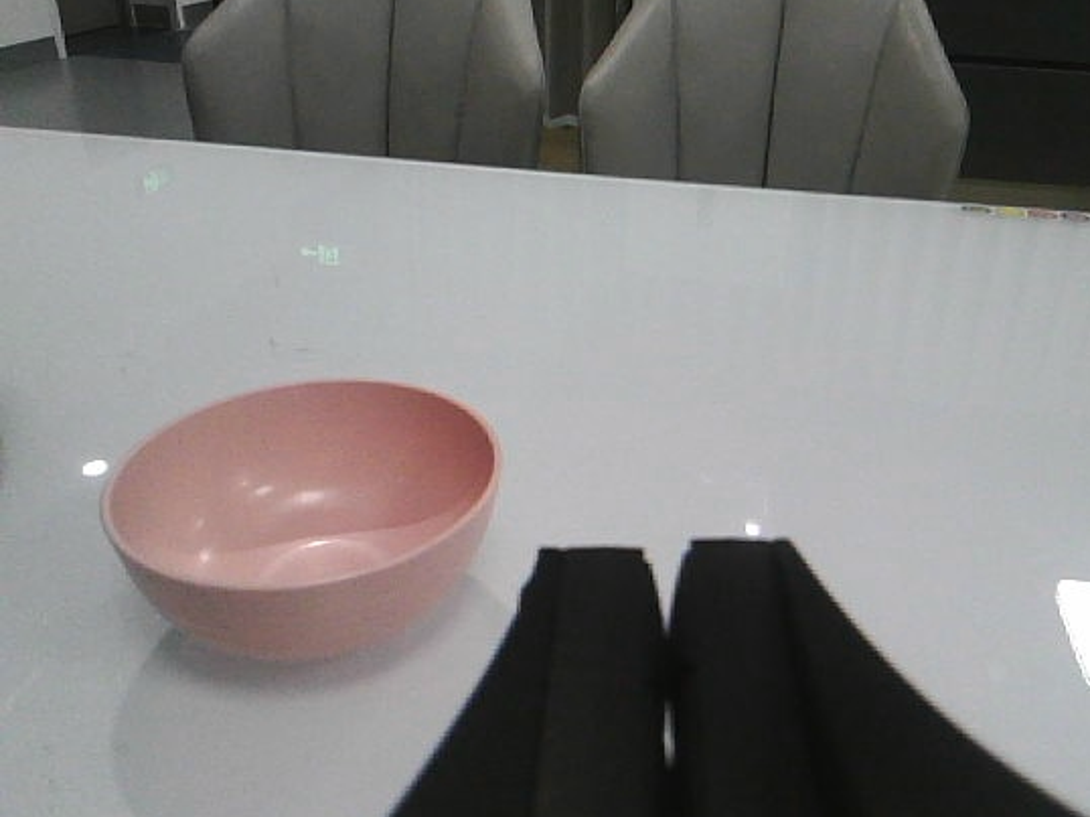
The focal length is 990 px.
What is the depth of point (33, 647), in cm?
35.4
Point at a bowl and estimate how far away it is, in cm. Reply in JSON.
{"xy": [298, 520], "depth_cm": 40.2}
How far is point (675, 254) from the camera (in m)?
0.743
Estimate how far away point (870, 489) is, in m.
0.470
